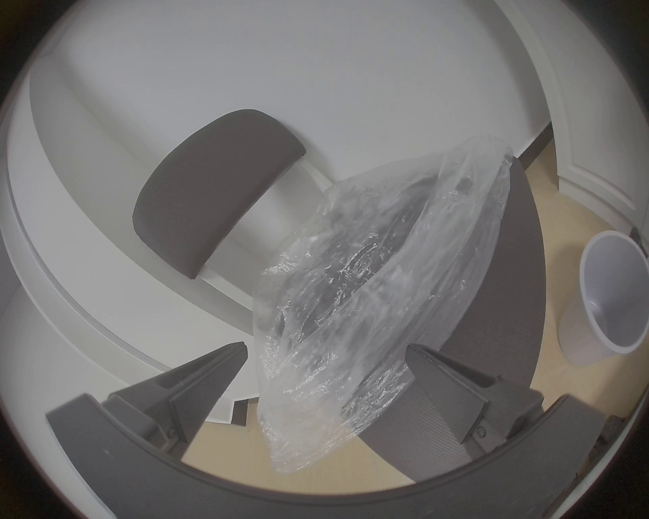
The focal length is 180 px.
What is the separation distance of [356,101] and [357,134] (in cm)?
9.2

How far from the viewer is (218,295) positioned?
0.367m

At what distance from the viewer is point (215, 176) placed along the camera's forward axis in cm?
27.4

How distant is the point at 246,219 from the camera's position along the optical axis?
0.500 metres

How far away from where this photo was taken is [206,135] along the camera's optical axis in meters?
0.269

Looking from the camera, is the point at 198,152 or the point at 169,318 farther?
the point at 169,318

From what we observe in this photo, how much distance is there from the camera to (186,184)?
0.819ft

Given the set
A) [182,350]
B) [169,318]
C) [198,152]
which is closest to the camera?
[198,152]

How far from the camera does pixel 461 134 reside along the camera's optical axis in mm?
397

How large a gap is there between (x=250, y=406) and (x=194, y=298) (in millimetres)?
954

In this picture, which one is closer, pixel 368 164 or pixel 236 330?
pixel 236 330

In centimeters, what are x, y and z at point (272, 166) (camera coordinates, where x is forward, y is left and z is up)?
(33.1, 10.7, 19.5)

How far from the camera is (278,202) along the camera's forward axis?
0.484m

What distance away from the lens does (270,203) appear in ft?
1.587

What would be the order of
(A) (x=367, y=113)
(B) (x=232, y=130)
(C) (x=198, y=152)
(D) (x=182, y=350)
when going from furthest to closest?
(D) (x=182, y=350)
(A) (x=367, y=113)
(B) (x=232, y=130)
(C) (x=198, y=152)

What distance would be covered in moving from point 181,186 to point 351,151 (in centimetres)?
41.3

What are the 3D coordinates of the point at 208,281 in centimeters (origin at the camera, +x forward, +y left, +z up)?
(29.6, 22.2, -4.2)

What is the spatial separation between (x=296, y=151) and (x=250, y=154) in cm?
11.1

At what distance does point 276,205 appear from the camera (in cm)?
48.9

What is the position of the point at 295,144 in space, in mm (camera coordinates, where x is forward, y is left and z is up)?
(360, 66, 268)

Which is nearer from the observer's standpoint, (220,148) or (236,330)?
(220,148)

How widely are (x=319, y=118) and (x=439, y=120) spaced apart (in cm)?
36.5

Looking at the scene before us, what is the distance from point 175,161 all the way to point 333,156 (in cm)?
37.7
